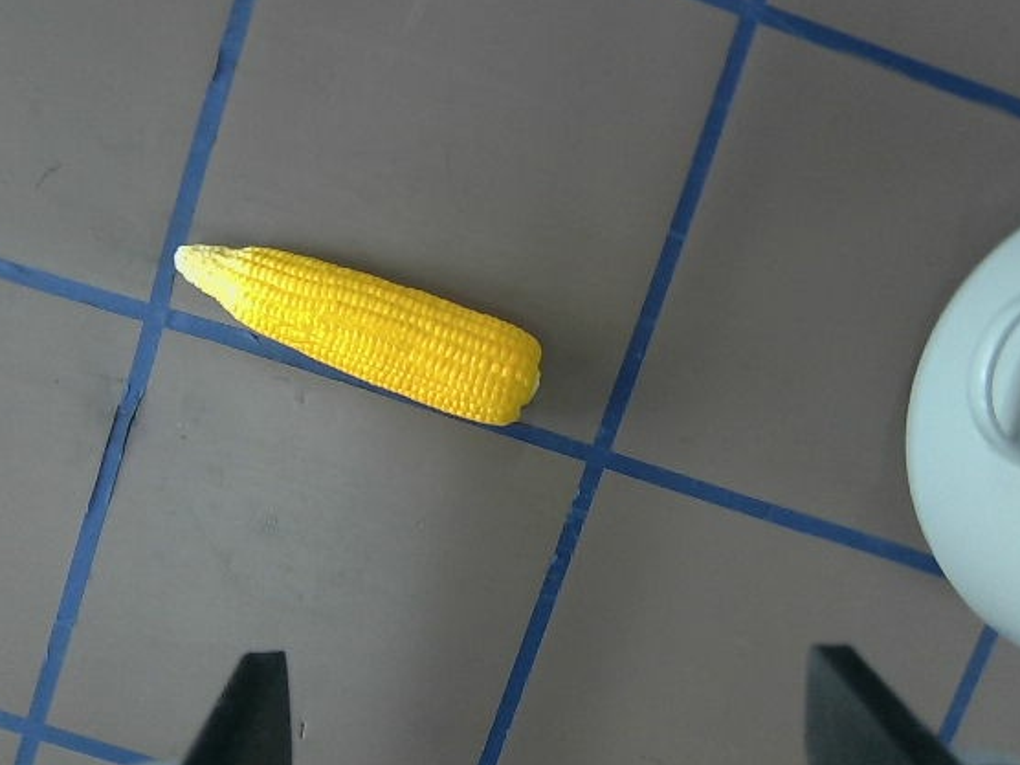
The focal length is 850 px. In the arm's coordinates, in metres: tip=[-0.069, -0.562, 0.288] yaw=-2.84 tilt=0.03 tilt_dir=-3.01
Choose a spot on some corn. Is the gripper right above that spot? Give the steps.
Corn: at (419, 345)
Going straight down, the gripper lands at: (486, 423)
Error right in the image ≈ -0.031 m
Error up in the image ≈ 0.039 m
Image right, in the arm's axes = (cos(yaw), sin(yaw)) = (cos(-2.84), sin(-2.84)) = (-0.955, -0.297)
Image up, in the arm's axes = (-sin(yaw), cos(yaw)) = (0.297, -0.955)
Move = error right * image right + error up * image up = -0.031 * (-0.955, -0.297) + 0.039 * (0.297, -0.955) = (0.041, -0.028) m
New position = tip + move = (-0.069, -0.562) + (0.041, -0.028) = (-0.028, -0.590) m
Length of the move = sqrt(0.041^2 + (-0.028)^2) = 0.050 m
Lined up (within 0.02 m)? 0.050 >= 0.02, so no
